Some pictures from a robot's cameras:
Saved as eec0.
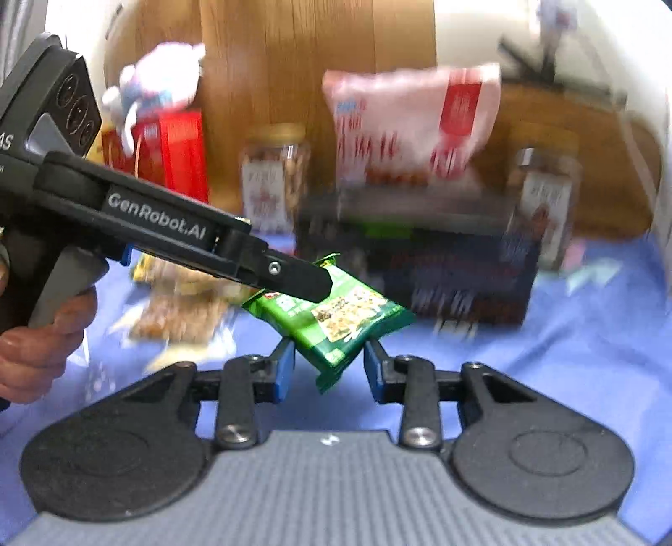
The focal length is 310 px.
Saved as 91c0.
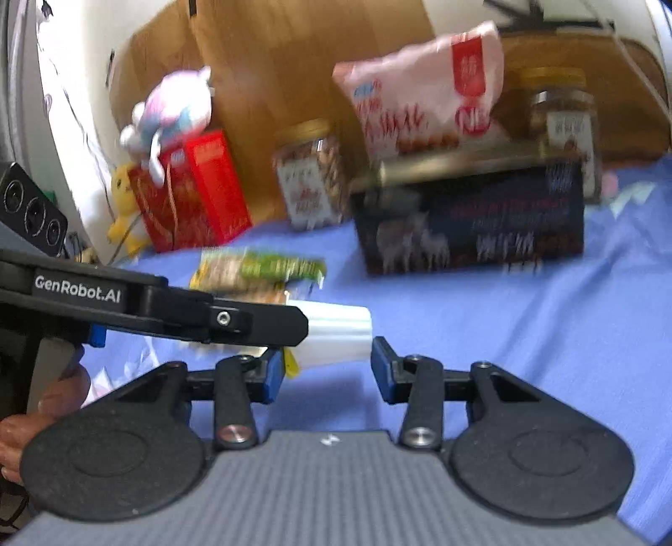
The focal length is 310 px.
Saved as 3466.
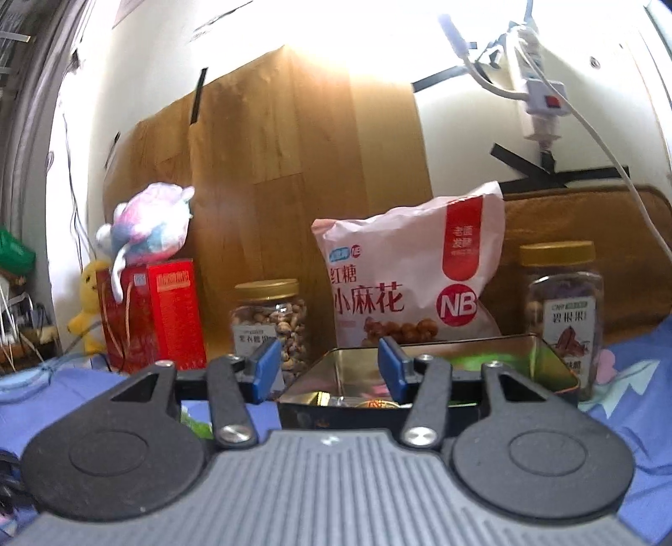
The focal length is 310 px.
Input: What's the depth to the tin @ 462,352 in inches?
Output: 10.4in
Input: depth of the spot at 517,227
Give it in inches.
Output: 12.6in
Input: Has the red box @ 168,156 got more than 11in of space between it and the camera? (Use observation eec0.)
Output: yep
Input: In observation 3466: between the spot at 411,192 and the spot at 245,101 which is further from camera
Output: the spot at 245,101
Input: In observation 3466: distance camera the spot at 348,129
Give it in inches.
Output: 15.8in
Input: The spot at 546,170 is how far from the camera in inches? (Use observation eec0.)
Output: 10.5in
